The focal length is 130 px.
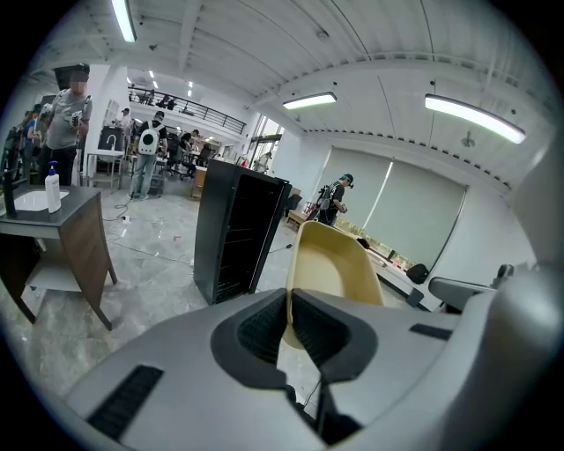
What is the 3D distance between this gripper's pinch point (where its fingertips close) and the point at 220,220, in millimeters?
636

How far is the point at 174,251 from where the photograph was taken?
4.016ft

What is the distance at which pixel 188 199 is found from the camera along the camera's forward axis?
2.693m

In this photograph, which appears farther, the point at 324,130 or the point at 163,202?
the point at 324,130

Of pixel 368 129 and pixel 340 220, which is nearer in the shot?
pixel 368 129

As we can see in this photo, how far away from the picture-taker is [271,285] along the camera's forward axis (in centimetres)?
138.0

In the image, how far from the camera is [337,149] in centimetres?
340.6

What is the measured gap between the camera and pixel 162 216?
168.5cm

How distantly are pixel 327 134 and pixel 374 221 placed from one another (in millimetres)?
2756

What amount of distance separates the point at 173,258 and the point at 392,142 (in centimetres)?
428.7

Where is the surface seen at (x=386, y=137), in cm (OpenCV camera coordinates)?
(230.2, -196.6, 223.1)

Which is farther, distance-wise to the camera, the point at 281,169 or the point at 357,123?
the point at 281,169

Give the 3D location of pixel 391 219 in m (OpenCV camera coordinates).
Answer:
(2.403, -0.117, 2.498)

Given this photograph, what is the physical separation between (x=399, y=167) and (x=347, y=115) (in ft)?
5.372

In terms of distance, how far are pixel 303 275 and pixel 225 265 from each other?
1.020 metres

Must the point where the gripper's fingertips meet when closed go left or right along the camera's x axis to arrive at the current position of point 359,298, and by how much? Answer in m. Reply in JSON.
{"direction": "right", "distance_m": 0.092}

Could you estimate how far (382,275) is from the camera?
2399 millimetres

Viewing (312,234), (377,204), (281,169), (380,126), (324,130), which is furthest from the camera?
(281,169)

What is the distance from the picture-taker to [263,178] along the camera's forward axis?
0.711m

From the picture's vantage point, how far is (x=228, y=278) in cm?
102.6

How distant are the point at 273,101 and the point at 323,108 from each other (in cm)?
129.4

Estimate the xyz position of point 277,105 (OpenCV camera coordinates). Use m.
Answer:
(-0.178, -3.110, 2.756)

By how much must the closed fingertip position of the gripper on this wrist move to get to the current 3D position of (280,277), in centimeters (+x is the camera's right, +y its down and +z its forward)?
(-4.9, 58.8, 146.2)

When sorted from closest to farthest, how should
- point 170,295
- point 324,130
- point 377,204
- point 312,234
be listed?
point 312,234
point 170,295
point 377,204
point 324,130

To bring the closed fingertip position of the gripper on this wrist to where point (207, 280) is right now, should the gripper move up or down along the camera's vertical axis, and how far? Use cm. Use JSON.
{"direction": "down", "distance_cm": 33.5}

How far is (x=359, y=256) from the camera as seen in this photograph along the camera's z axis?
0.173 metres

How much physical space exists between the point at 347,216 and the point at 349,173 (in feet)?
3.799
